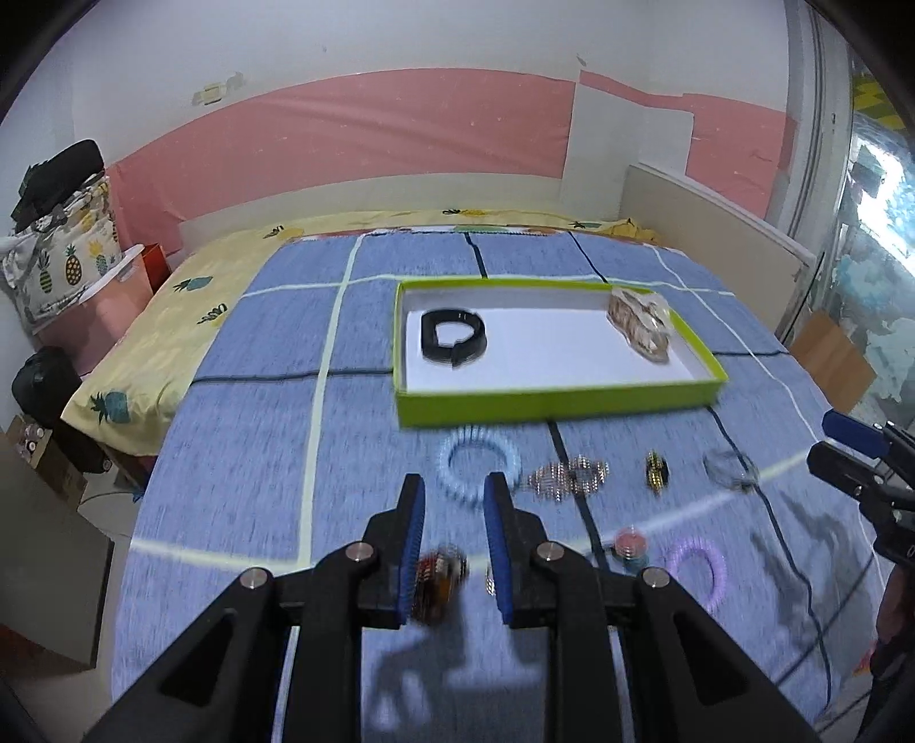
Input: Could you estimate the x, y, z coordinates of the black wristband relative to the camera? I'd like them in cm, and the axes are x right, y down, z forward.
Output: (1.3, -3.4, 27.3)
